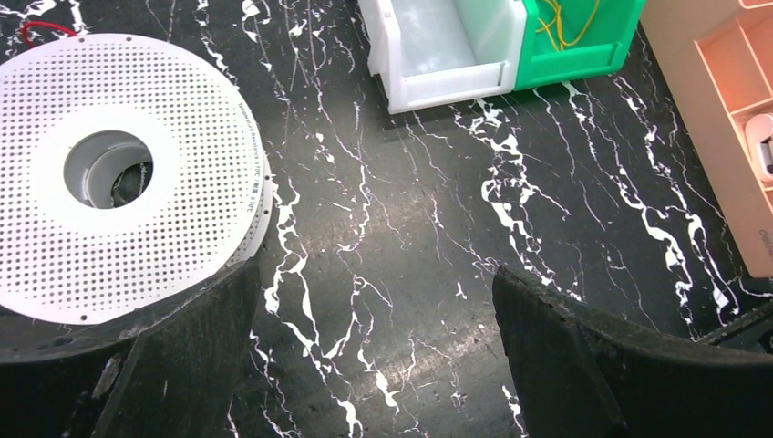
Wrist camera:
Left of the end effector or right of it, where's the white bin at pixel (447, 43)? Reply in plain English.
In the photo, the white bin at pixel (447, 43) is found to the right of the gripper.
Does the white perforated spool lie closer than 0.3 meters to the tips of the claw?
Yes
How far are the pincers' tips from the green bin at pixel (594, 58)? Reply in plain English.
Measured from the fingertips, the green bin at pixel (594, 58) is 0.348 meters away.
How much further along its pointing direction must the tool tip go to reach the level of the white bin at pixel (447, 43)? Reply in plain English.
Looking down the gripper's axis, the fingertips are behind the white bin at pixel (447, 43) by 0.306 meters.
